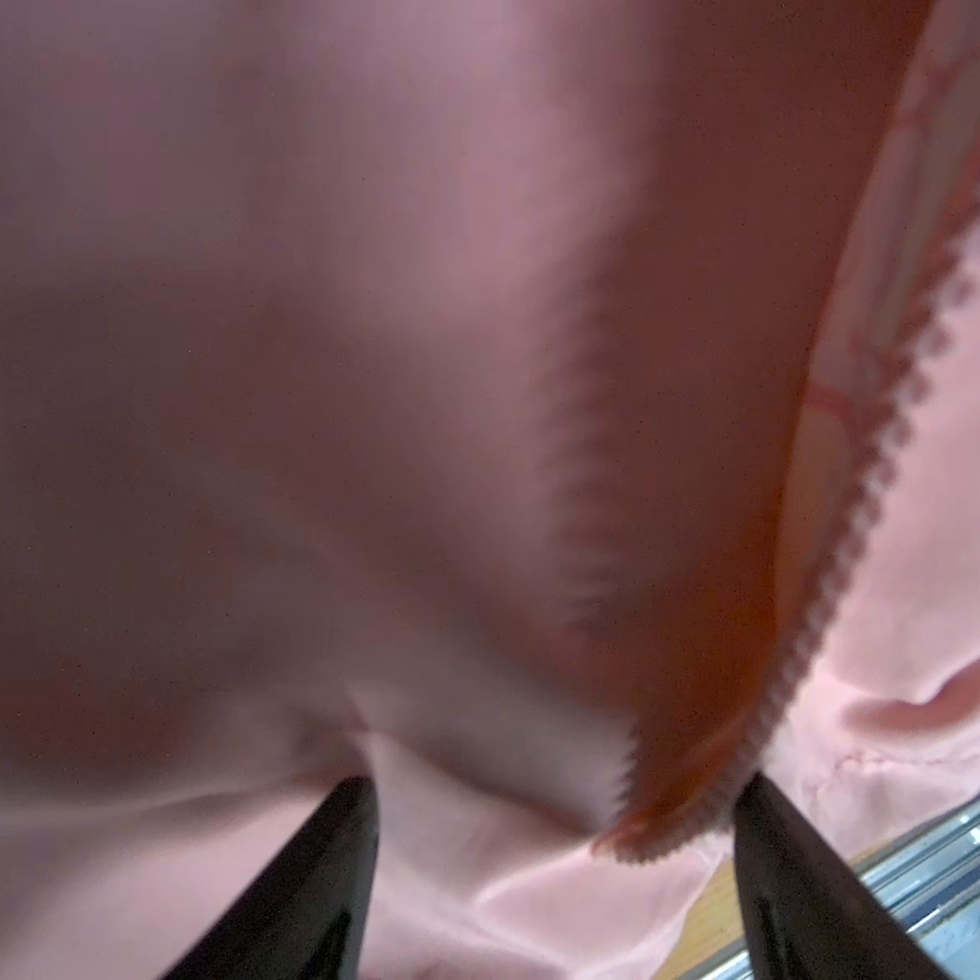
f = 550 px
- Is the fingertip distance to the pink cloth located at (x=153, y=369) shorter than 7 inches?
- yes
